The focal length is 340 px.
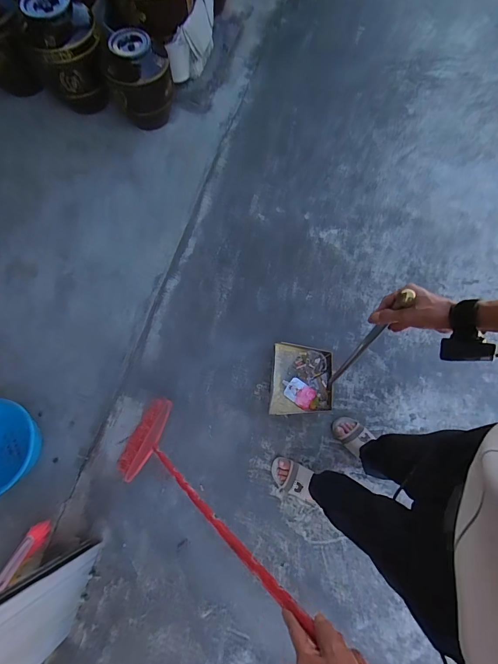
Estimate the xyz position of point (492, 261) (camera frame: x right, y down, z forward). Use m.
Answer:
(1.094, -0.318, 1.508)

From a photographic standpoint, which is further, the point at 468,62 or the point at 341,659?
the point at 468,62

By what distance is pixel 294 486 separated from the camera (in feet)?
3.88

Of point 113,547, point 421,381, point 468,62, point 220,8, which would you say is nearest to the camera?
point 113,547

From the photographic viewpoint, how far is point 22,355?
51.53 inches

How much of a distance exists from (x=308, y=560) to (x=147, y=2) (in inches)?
86.79

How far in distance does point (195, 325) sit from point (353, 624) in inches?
46.07

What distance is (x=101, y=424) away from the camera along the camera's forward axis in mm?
1249

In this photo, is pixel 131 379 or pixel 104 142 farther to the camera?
pixel 104 142

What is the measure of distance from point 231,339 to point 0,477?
909 mm

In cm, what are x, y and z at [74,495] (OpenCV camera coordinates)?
(-61.0, 57.1, 117.4)

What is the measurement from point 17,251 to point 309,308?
128.5 cm

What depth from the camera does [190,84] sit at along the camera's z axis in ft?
5.30

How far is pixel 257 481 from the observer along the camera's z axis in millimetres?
1217

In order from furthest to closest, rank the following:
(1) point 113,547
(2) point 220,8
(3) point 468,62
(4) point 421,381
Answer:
(3) point 468,62 > (2) point 220,8 > (4) point 421,381 > (1) point 113,547

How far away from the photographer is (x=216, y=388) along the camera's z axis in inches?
51.20

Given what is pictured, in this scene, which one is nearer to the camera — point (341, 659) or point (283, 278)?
point (341, 659)

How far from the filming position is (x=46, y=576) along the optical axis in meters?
0.86

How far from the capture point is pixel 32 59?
1.50 meters

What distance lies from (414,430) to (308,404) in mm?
425

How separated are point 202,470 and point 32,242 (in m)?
1.22

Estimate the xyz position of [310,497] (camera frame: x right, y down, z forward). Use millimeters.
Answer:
(216, 578, 1176)

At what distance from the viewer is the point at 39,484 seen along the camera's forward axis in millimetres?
1166
